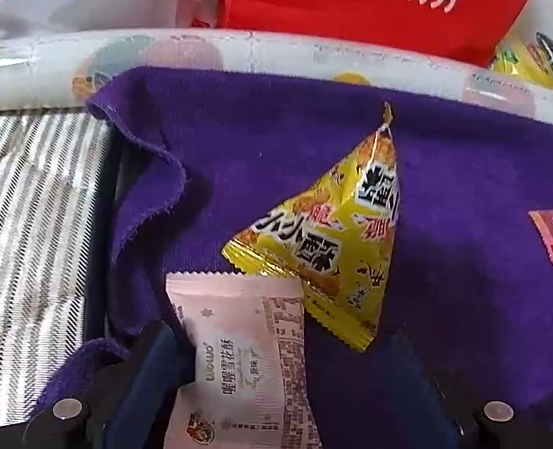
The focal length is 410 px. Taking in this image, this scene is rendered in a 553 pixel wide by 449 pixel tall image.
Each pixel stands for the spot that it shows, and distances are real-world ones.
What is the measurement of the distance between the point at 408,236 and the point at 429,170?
58 millimetres

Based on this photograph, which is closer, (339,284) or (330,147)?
(339,284)

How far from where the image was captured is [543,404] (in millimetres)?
154

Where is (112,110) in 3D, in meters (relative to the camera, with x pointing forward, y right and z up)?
(0.167, -0.073, 0.051)

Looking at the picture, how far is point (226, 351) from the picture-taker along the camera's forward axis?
0.417ft

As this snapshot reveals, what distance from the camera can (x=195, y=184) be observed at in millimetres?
192

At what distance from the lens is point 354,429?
0.455 feet

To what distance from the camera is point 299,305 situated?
15.5 cm

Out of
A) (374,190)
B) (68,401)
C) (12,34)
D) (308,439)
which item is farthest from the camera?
(12,34)

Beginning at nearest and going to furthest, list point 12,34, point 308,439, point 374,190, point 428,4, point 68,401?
point 68,401
point 308,439
point 374,190
point 12,34
point 428,4

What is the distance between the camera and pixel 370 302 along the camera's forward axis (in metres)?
0.154

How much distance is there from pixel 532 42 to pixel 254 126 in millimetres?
393

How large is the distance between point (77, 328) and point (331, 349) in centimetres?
10.2

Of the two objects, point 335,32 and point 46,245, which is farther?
point 335,32

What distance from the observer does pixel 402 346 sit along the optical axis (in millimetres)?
100

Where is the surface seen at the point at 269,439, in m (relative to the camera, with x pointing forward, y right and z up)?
(0.115, -0.002, -0.067)

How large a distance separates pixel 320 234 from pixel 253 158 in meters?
0.077

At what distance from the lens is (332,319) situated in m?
0.160

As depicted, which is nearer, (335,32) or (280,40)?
(280,40)

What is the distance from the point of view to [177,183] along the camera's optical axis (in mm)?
166

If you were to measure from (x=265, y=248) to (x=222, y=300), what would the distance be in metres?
0.033

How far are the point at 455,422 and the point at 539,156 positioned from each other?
274mm

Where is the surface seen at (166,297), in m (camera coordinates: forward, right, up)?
(0.153, -0.043, -0.028)
